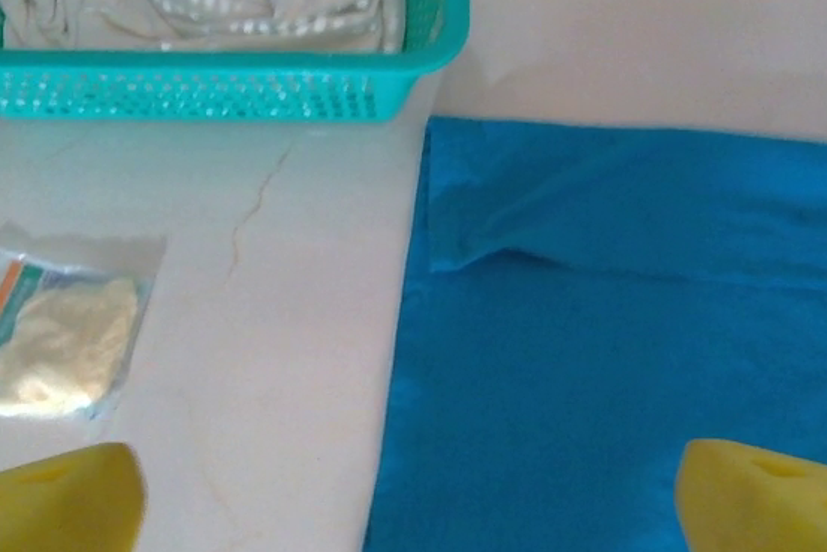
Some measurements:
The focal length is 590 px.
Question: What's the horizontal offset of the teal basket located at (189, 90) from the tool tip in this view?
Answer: Left: 0.125 meters.

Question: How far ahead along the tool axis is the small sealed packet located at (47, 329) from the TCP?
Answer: 0.222 meters.

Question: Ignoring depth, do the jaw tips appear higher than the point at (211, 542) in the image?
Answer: Yes.

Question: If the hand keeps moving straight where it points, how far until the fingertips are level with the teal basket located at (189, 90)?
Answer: 0.278 meters.

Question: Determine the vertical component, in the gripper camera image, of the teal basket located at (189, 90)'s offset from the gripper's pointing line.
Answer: Up: 0.010 meters.

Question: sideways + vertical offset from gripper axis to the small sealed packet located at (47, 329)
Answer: Left: 0.212 meters / down: 0.119 meters.

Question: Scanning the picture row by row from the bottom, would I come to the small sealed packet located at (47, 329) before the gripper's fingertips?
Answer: No.

